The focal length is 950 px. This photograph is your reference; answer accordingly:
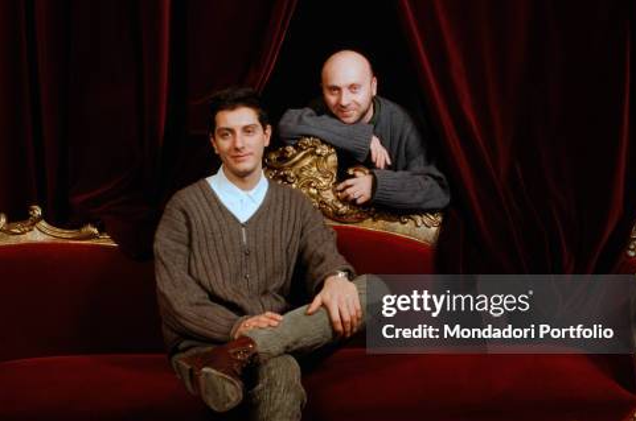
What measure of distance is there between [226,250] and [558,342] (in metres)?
0.96

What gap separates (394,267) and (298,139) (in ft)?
1.53

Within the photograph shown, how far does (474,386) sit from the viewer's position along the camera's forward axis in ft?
7.15

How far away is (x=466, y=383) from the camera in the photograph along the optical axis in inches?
86.2

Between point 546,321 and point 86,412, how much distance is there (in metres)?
1.30

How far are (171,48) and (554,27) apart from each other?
3.68 feet

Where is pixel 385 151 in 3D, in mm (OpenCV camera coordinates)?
(198, -175, 2812)

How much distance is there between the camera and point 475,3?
2.79 meters

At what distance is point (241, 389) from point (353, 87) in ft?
3.76

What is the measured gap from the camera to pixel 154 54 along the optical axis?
270 centimetres

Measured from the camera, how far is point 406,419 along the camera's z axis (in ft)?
7.01

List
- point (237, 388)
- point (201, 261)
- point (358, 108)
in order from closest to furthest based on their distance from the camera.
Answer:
point (237, 388)
point (201, 261)
point (358, 108)

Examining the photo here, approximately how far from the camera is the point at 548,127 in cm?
278

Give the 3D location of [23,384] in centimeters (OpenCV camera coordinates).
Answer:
(-67, 40, 216)

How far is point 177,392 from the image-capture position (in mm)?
2120

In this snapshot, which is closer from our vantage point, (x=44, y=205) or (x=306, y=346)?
(x=306, y=346)

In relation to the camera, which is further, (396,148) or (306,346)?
(396,148)

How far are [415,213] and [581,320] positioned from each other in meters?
0.56

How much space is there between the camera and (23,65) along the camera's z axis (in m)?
2.75

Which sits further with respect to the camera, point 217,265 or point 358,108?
point 358,108

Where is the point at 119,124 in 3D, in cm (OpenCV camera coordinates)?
(-57, -25, 273)

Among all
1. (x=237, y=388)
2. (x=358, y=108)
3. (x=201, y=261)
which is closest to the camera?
(x=237, y=388)

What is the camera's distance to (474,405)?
2.15 metres
